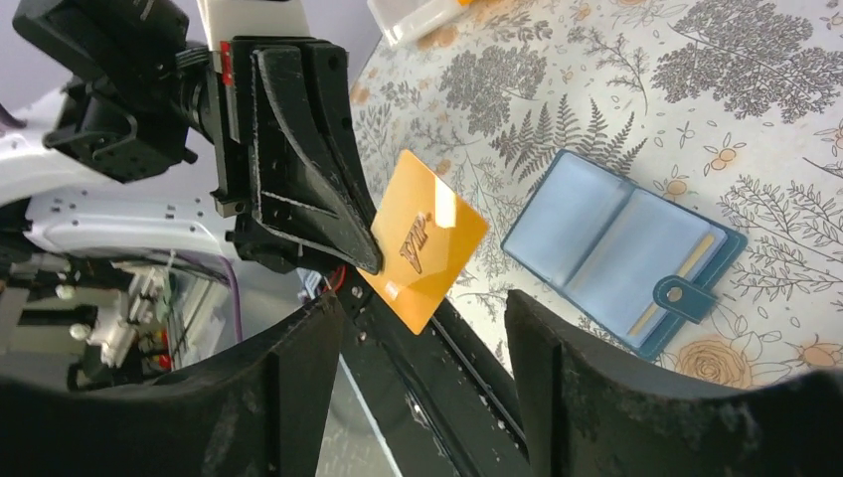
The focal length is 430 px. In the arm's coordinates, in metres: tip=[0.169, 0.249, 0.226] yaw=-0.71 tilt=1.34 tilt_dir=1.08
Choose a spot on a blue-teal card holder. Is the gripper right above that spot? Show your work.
Blue-teal card holder: at (627, 253)
Going straight down, the gripper lands at: (646, 352)
Gap right in the picture ≈ 0.004 m
Gap up in the picture ≈ 0.069 m
Picture right, in the arm's axes = (cos(yaw), sin(yaw)) = (cos(-0.71), sin(-0.71)) = (0.758, -0.652)
Picture up, in the arm's axes = (-sin(yaw), cos(yaw)) = (0.652, 0.758)
Move = gap right · picture right + gap up · picture up = 0.004 · (0.758, -0.652) + 0.069 · (0.652, 0.758) = (0.048, 0.050) m
Goal = tip + move = (0.169, 0.249) + (0.048, 0.050) = (0.217, 0.299) m
Length of the move = √(0.048² + 0.050²) = 0.069 m
Lined up (within 0.02 m)? 0.069 ≥ 0.02, so no
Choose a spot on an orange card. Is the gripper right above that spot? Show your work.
Orange card: at (428, 228)
Going straight down, the gripper lands at: (646, 352)
Gap right in the picture ≈ -0.020 m
Gap up in the picture ≈ 0.041 m
Picture right, in the arm's axes = (cos(yaw), sin(yaw)) = (cos(-0.71), sin(-0.71)) = (0.758, -0.652)
Picture up, in the arm's axes = (-sin(yaw), cos(yaw)) = (0.652, 0.758)
Move = gap right · picture right + gap up · picture up = -0.020 · (0.758, -0.652) + 0.041 · (0.652, 0.758) = (0.012, 0.044) m
Goal = tip + move = (0.169, 0.249) + (0.012, 0.044) = (0.181, 0.293) m
Length of the move = √(0.012² + 0.044²) = 0.046 m
Lined up (within 0.02 m)? 0.046 ≥ 0.02, so no
